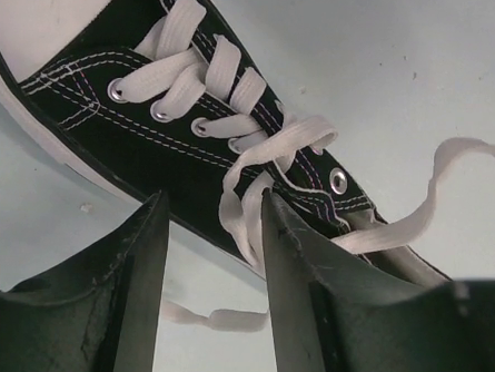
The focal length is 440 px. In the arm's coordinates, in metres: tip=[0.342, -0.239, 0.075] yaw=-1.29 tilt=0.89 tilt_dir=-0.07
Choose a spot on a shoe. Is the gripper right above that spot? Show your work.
Shoe: pixel (95, 36)
Going straight down, the gripper lands at: (184, 190)
Error right in the picture ≈ -0.037 m
Error up in the picture ≈ 0.057 m
Picture right, in the arm's axes = (cos(yaw), sin(yaw)) = (cos(-1.29), sin(-1.29)) = (0.277, -0.961)
Picture up, in the arm's axes = (-sin(yaw), cos(yaw)) = (0.961, 0.277)
Move = error right × picture right + error up × picture up = -0.037 × (0.277, -0.961) + 0.057 × (0.961, 0.277) = (0.045, 0.051) m
Goal = tip + move = (0.342, -0.239) + (0.045, 0.051) = (0.387, -0.188) m
Length of the move = √(0.045² + 0.051²) = 0.068 m
Lined up (within 0.02 m)? 0.068 ≥ 0.02, so no
